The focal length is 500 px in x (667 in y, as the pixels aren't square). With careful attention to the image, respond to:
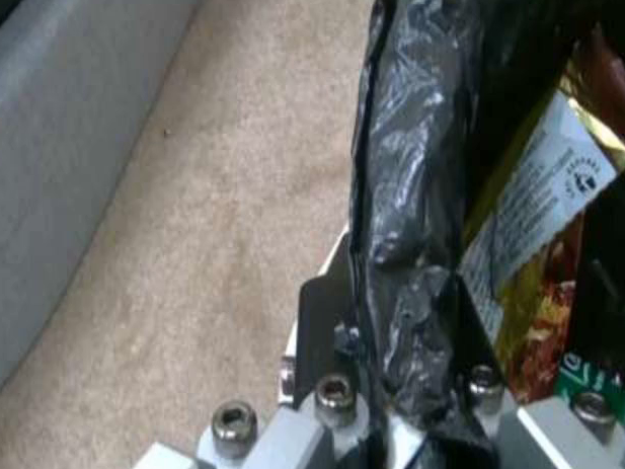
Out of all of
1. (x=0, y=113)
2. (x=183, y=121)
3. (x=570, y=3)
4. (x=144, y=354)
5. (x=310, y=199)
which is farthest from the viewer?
(x=183, y=121)

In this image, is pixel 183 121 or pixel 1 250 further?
pixel 183 121

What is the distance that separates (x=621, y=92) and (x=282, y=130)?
0.481 m

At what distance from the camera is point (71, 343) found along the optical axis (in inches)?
20.13

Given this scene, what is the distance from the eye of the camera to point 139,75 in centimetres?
61.7

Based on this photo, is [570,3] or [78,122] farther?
[78,122]

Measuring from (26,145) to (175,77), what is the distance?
27.9 centimetres

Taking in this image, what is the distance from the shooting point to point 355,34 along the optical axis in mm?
701

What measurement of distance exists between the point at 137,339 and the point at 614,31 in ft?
1.503

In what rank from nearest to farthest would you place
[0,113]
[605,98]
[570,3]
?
[570,3] < [605,98] < [0,113]

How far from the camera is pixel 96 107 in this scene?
541 mm

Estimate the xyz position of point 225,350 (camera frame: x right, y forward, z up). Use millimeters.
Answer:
(-87, 488, -88)

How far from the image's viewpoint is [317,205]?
56.4 cm

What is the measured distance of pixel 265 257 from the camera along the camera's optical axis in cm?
53.8

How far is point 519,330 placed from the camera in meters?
0.221

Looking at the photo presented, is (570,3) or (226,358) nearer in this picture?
(570,3)

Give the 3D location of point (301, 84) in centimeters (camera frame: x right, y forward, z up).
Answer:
(-1.5, 66.6, 14.9)

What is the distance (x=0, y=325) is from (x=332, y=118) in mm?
404

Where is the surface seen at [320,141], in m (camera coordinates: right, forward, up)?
(0.010, 0.611, 0.085)

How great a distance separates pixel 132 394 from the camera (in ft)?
1.562

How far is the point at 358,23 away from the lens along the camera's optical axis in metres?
0.715

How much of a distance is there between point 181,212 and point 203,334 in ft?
0.434

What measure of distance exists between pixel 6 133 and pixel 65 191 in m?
0.092
